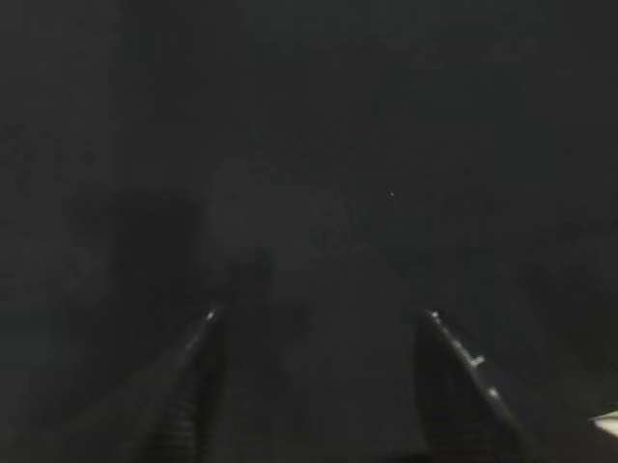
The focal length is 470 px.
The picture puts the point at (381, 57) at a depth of 324 millimeters.
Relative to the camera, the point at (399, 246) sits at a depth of 303 millimeters.
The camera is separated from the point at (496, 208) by 309 millimeters.
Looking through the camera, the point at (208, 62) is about 321 millimeters away.
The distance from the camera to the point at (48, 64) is 319 millimeters.
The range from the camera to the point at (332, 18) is 327 millimeters.
